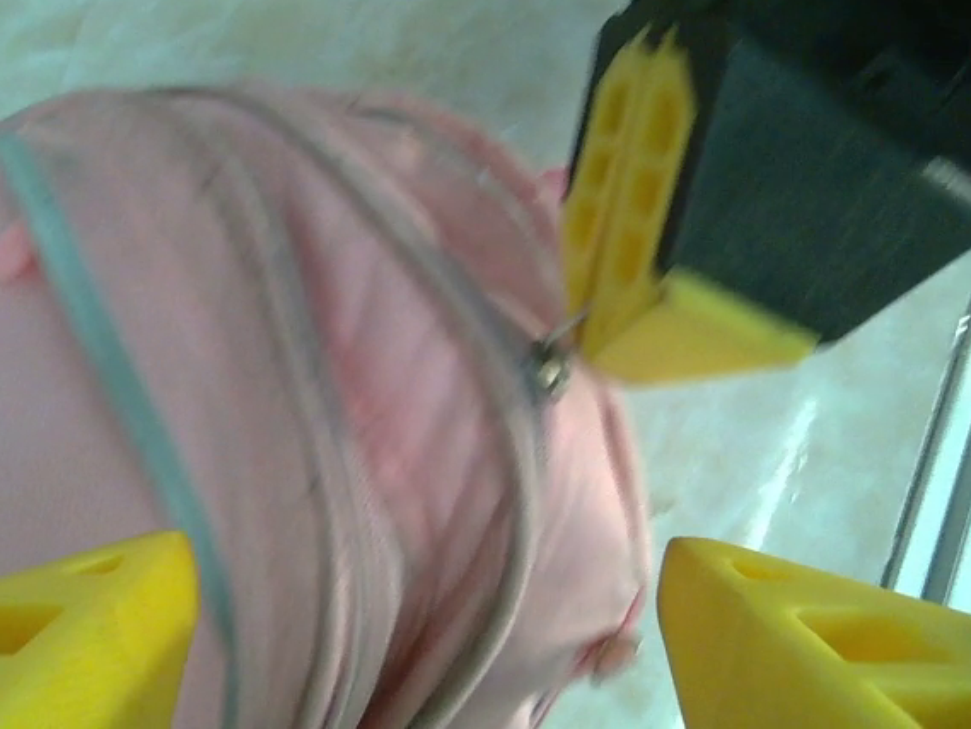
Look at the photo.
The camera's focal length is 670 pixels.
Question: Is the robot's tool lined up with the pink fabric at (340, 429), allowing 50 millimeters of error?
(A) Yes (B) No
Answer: (A)

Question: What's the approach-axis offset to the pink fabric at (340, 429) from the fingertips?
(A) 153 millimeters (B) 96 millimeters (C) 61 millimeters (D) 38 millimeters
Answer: (C)

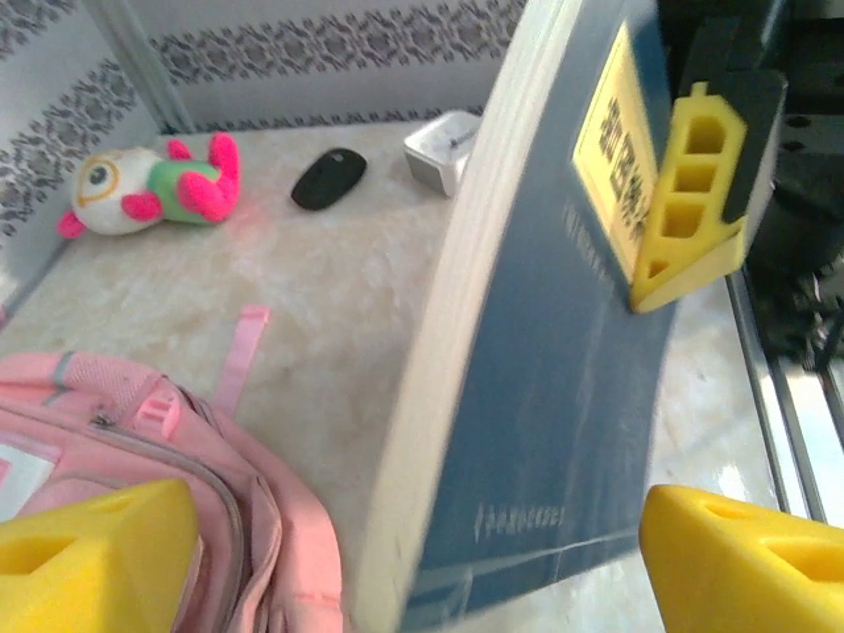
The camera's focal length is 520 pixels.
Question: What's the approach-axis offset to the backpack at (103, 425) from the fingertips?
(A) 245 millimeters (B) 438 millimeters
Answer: (A)

